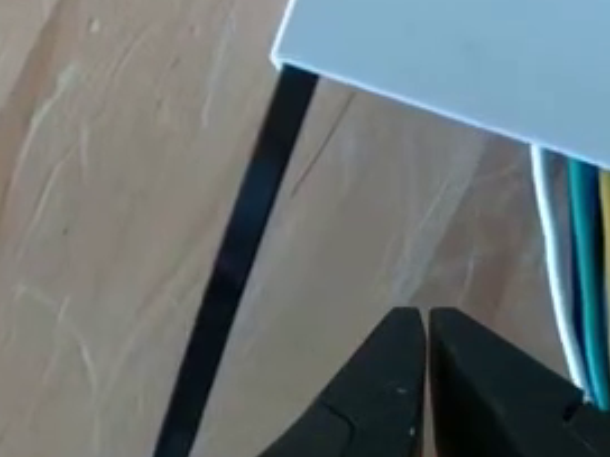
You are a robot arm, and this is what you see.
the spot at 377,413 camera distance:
7.1cm
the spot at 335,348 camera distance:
13.9cm
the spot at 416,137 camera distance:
13.9cm
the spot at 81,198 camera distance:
15.0cm
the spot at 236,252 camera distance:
14.4cm
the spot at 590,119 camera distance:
9.3cm
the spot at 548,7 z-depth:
9.3cm
